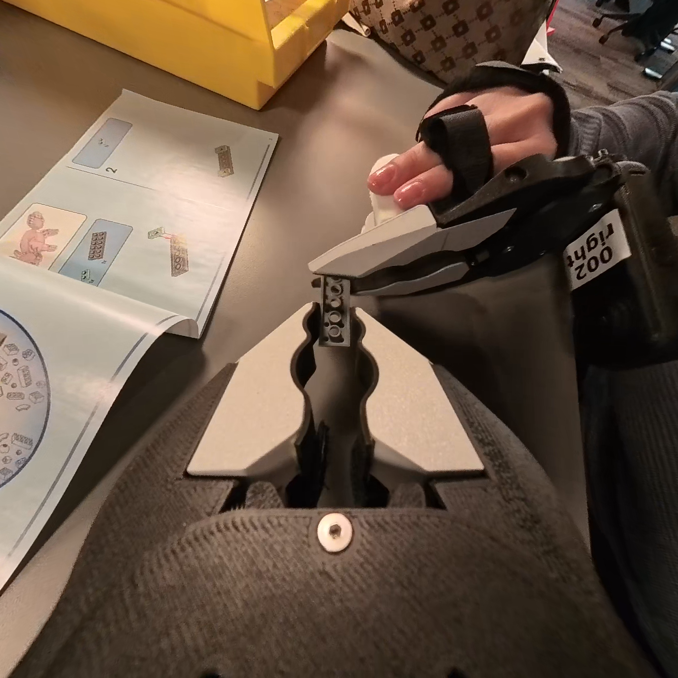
the tabletop located at (311,147) depth (m) = 0.25
the spot at (442,281) depth (m) = 0.19
the spot at (167,315) depth (m) = 0.14
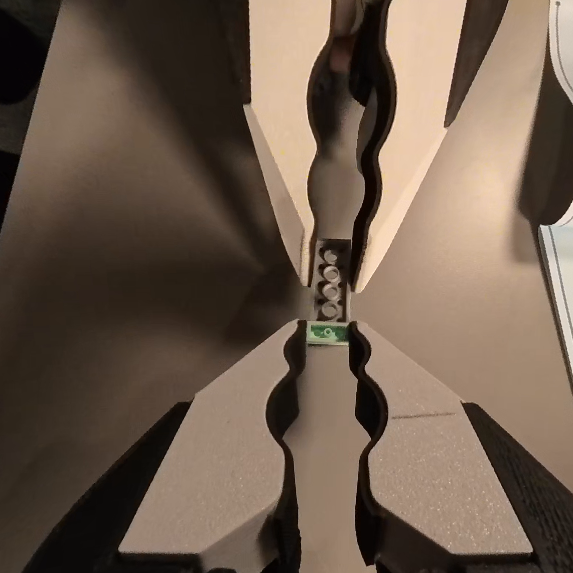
the grey plate located at (329,281) depth (m) = 0.17
the green plate located at (326,332) depth (m) = 0.15
the spot at (431,368) depth (m) = 0.17
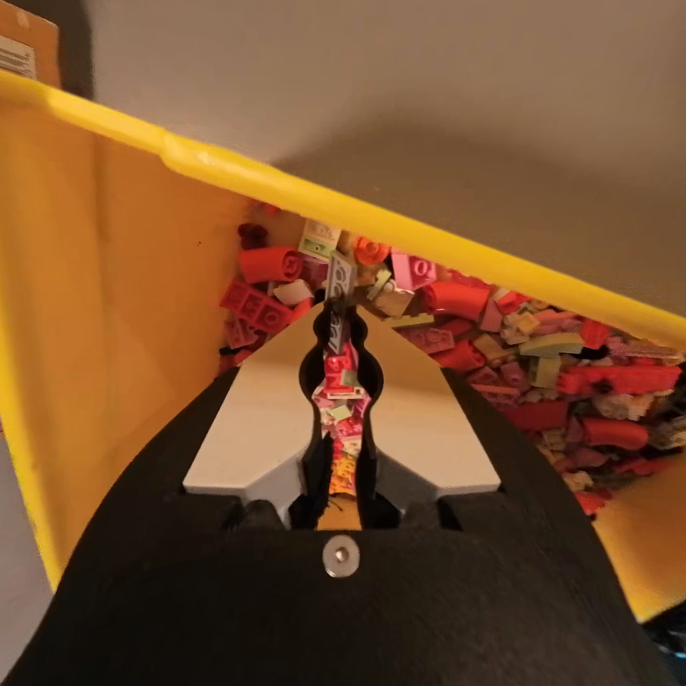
the thin grey studded plate located at (338,279) depth (m) = 0.13
the spot at (35,446) depth (m) = 0.09
the spot at (177,288) depth (m) = 0.12
